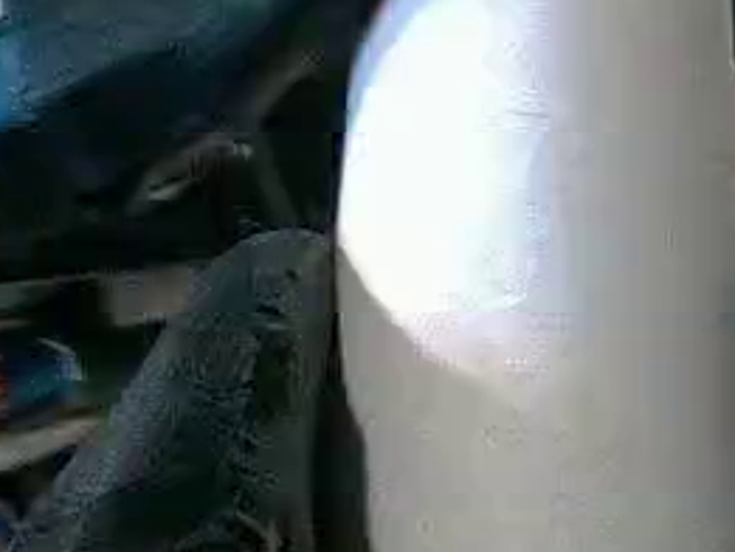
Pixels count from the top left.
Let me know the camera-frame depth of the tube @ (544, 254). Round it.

9 cm

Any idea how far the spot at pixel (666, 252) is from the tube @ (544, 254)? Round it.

1 cm

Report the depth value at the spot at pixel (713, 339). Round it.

9 cm

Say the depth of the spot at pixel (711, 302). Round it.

9 cm

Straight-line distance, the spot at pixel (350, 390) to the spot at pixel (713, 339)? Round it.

3 cm

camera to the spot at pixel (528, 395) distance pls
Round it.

9 cm

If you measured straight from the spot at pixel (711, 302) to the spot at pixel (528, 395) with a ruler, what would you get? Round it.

2 cm

